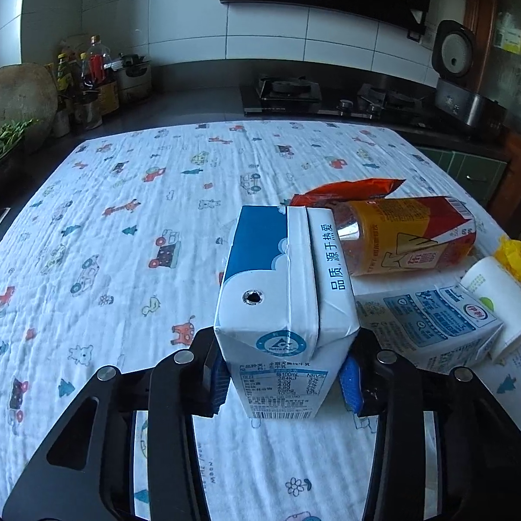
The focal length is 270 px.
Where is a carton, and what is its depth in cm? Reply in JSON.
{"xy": [287, 325], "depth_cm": 7.1}
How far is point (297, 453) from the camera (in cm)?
12.5
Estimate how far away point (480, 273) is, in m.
0.19
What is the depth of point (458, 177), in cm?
83.2
